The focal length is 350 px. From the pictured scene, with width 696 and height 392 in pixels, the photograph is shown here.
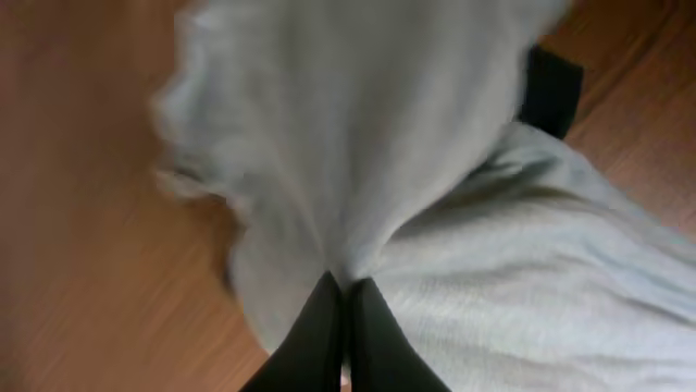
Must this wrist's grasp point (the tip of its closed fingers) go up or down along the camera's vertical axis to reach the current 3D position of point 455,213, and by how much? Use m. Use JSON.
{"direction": "up", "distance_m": 0.024}

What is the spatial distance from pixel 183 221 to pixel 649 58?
313 mm

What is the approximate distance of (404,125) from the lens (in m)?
0.19

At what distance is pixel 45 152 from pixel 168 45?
122 mm

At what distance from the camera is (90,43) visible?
242 mm

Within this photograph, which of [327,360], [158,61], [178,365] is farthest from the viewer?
[178,365]

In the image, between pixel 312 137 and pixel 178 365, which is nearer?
pixel 312 137

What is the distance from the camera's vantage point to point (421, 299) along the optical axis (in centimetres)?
20.9

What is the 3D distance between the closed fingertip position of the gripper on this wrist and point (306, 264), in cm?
13.0

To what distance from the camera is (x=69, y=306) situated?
0.866 feet

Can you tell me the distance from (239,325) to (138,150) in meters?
0.14

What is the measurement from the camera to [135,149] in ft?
0.81

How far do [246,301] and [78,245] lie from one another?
13.3 centimetres

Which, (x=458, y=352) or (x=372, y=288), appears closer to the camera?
(x=372, y=288)

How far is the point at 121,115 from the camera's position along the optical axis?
0.803 feet

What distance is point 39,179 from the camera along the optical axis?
25.6cm

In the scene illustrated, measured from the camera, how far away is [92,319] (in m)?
0.26

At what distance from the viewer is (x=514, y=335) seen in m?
0.21

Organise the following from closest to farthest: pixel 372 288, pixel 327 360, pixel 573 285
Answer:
pixel 327 360 → pixel 372 288 → pixel 573 285

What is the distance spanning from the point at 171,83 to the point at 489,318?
0.26m

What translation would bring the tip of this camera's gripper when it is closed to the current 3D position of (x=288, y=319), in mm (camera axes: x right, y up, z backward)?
(-37, -48, -141)

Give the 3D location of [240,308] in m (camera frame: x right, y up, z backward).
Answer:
(-0.074, -0.081, -0.250)

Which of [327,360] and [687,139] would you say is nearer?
[327,360]

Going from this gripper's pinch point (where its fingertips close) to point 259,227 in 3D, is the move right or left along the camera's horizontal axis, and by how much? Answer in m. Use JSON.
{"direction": "left", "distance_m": 0.056}

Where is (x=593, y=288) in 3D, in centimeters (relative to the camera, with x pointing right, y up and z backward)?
(14.6, -5.5, -20.6)

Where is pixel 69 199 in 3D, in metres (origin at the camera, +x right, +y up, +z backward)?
(-0.201, -0.004, -0.255)

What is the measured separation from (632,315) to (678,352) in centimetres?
3.6
